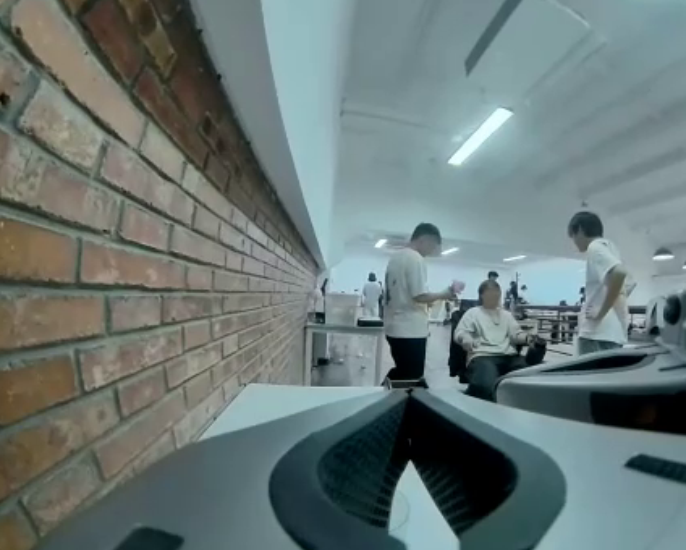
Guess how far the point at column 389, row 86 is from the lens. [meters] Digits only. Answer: 1.98
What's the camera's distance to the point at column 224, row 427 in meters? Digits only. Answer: 0.50
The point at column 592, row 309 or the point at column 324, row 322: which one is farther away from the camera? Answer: point at column 324, row 322
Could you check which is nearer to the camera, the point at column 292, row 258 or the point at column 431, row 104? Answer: point at column 292, row 258
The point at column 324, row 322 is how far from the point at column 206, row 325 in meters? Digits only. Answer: 1.90
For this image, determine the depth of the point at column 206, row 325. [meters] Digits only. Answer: 0.53
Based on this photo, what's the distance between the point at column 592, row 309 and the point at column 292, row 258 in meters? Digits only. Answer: 1.82
